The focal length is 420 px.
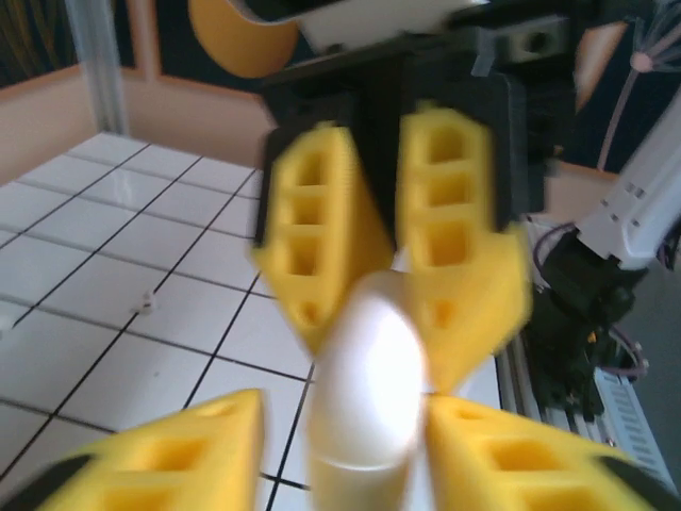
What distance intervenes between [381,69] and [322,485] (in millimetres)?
104

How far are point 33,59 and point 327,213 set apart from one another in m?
0.74

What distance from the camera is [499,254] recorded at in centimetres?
8.4

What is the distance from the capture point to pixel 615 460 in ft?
0.20

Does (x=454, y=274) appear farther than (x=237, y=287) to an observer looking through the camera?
No

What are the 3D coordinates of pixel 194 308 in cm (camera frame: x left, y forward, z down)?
(16.3, 47.4, 5.7)

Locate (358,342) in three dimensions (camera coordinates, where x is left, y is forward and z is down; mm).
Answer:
(-4, 77, 15)

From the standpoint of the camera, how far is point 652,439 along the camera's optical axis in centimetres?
43.0

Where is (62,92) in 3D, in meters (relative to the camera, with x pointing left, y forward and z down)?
(0.451, 0.681, -0.271)

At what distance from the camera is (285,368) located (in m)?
0.43

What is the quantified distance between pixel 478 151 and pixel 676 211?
15.05 inches

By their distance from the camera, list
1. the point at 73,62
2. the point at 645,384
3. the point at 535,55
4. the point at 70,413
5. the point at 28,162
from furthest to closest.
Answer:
the point at 73,62 > the point at 28,162 > the point at 645,384 > the point at 70,413 > the point at 535,55

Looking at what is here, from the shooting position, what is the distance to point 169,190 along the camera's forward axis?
651mm

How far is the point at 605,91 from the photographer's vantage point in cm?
62.0

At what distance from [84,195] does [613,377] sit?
733 mm

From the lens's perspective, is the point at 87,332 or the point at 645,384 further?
the point at 645,384

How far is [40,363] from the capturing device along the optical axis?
39.1 cm

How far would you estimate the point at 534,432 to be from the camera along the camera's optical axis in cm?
6.7

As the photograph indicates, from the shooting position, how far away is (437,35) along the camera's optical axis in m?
0.11

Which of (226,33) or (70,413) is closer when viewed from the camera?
(70,413)

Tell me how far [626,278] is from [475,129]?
1.311 feet

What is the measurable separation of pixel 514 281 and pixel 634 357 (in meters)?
0.55

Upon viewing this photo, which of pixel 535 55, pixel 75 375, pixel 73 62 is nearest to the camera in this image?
pixel 535 55
